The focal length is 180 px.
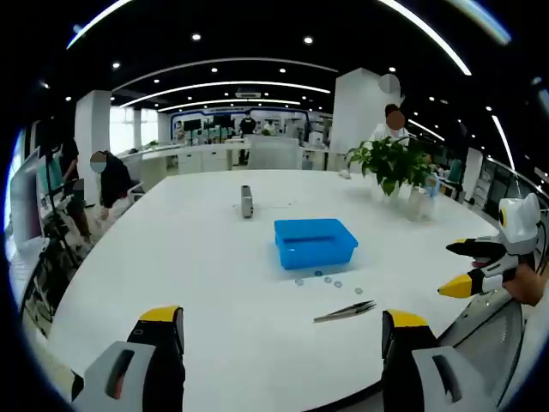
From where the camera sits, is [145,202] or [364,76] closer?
[145,202]

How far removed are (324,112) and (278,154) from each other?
425.7 cm

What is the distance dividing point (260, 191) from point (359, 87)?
9.614ft

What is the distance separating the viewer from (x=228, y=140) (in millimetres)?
4152

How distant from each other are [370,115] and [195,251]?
10.322ft

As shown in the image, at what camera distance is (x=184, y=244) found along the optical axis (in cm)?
40.6

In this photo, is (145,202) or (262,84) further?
(262,84)

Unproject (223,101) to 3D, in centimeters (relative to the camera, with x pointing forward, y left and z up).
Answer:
(436.6, 182.0, 357.7)

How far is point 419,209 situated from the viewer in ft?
1.93

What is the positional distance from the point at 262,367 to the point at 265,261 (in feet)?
0.74

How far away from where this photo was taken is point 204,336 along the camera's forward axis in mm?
214

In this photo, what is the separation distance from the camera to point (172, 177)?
95.4 cm

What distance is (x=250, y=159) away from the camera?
1.56 m

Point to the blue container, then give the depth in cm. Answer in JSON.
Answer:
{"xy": [314, 240], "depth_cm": 45.6}

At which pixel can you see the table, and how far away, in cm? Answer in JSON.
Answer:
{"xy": [214, 275], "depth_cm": 33.0}

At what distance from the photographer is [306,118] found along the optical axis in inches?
188.02

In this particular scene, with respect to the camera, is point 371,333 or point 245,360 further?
point 371,333

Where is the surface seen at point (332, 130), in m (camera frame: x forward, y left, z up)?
(3.164, -0.947, 1.768)

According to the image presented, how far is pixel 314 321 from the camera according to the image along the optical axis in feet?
0.84
